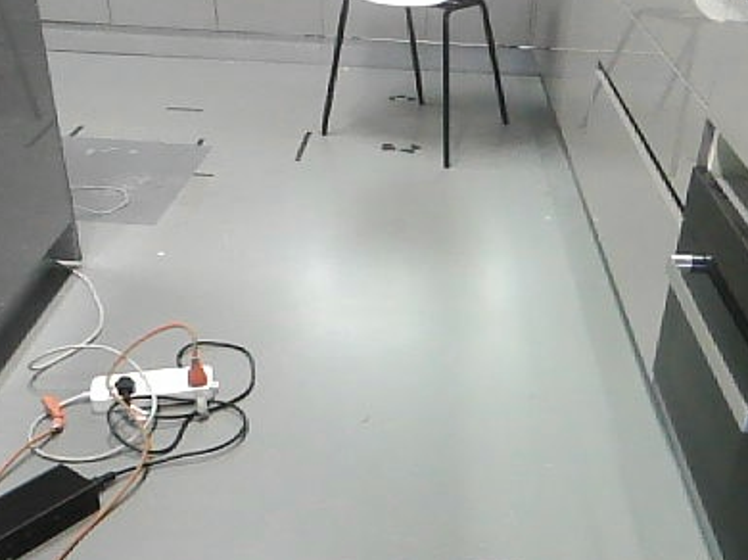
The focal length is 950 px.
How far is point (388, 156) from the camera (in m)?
2.941
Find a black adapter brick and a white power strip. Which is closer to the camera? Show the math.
Black adapter brick: pixel (46, 505), depth ~ 140.9 cm
White power strip: pixel (169, 384), depth ~ 172.6 cm
Compare the depths: 140.9 < 172.6
Closer to the camera: black adapter brick
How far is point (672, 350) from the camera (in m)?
1.604
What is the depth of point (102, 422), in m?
1.670
